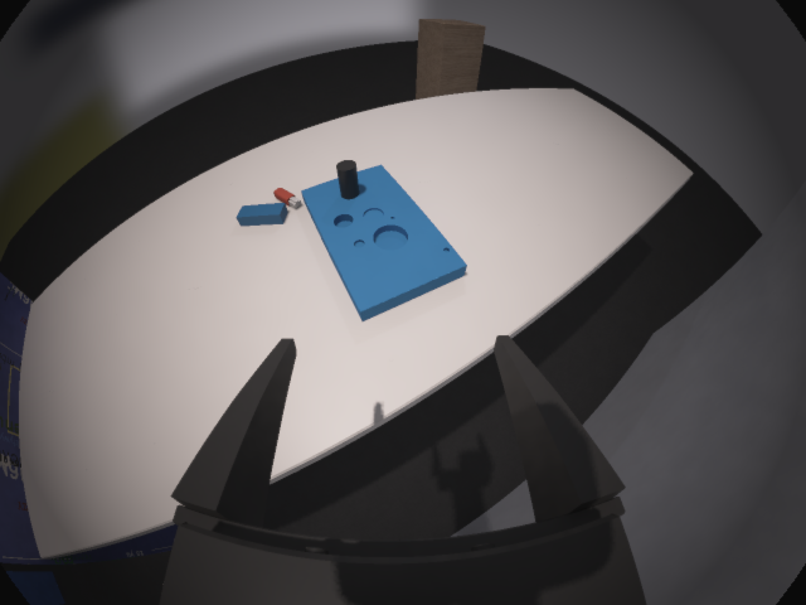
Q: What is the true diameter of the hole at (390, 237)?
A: roughly 4 centimetres
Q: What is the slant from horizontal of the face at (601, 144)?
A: roughly 0 deg
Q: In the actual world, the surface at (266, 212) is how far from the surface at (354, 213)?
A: roughly 12 centimetres
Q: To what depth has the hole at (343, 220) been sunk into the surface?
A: roughly 1 centimetre
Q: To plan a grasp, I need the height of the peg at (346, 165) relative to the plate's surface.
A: roughly 4 centimetres
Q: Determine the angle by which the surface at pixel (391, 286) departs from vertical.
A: roughly 90 deg
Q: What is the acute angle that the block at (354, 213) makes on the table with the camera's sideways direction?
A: roughly 62 deg
